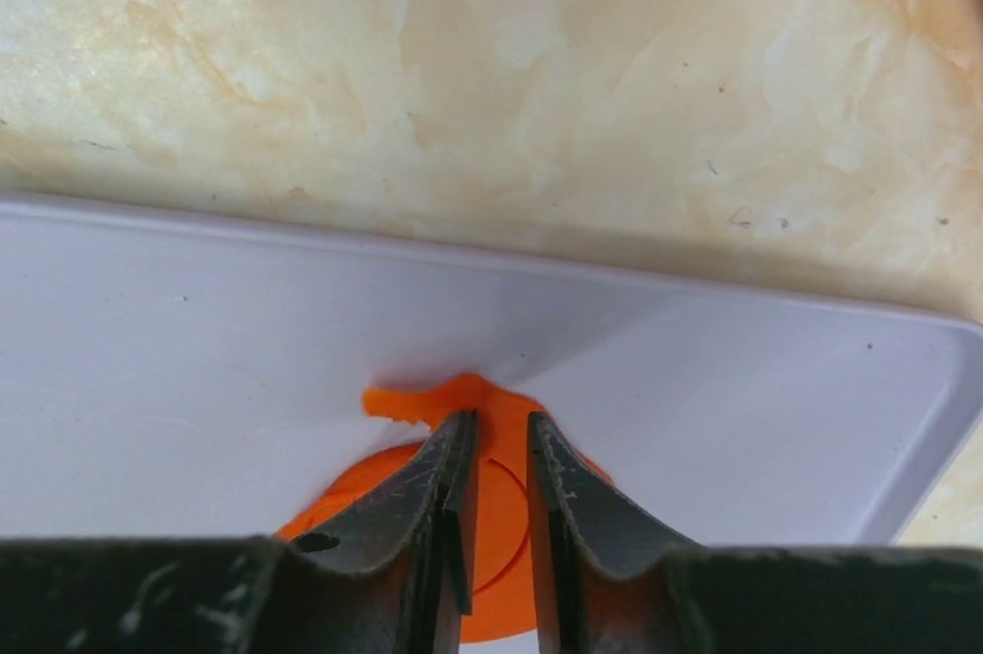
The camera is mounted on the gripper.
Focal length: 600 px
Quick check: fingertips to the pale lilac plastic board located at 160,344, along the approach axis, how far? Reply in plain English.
Along where the gripper points, the separation between its tips and the pale lilac plastic board located at 160,344 is 6 millimeters.

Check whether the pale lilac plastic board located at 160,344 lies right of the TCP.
No.

